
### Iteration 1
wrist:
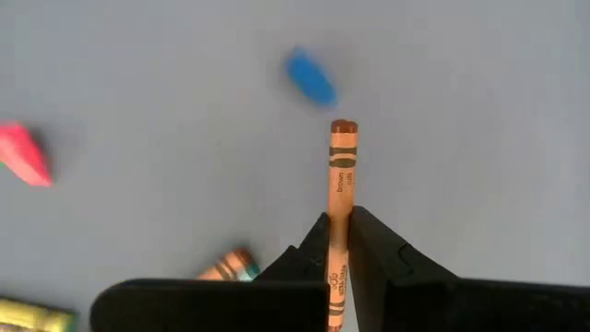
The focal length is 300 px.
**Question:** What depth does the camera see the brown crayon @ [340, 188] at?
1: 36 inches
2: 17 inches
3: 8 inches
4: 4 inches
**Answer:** 4: 4 inches

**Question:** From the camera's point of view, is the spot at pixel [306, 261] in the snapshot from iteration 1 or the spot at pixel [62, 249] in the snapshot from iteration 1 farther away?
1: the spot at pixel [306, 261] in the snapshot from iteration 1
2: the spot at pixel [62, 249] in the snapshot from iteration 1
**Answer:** 2: the spot at pixel [62, 249] in the snapshot from iteration 1

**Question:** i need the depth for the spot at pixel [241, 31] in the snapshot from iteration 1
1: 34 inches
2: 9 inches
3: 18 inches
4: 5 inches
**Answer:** 4: 5 inches


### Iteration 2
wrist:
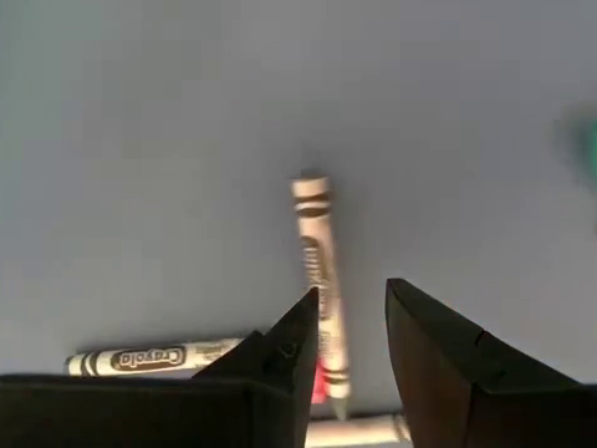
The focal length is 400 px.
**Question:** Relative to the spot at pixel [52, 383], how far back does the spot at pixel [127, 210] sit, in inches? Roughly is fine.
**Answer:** 4 inches.

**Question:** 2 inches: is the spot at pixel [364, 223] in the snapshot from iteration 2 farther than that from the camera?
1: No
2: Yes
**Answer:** 2: Yes

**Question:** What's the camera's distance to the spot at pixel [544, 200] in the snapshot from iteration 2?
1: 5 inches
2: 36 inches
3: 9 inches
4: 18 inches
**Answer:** 1: 5 inches

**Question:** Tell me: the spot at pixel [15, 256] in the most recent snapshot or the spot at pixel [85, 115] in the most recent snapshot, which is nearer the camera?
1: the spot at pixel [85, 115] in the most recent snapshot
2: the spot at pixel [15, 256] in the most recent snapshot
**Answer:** 1: the spot at pixel [85, 115] in the most recent snapshot

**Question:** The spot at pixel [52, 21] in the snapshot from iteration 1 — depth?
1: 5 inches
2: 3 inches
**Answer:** 1: 5 inches

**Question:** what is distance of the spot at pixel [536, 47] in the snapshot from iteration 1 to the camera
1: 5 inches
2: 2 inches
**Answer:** 1: 5 inches

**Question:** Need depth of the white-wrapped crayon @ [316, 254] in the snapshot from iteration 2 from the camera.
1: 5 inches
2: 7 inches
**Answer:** 1: 5 inches

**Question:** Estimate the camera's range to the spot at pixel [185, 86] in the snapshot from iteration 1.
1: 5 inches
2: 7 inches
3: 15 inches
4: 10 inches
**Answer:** 1: 5 inches

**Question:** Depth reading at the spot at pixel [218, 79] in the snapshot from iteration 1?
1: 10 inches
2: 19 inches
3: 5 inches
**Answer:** 3: 5 inches

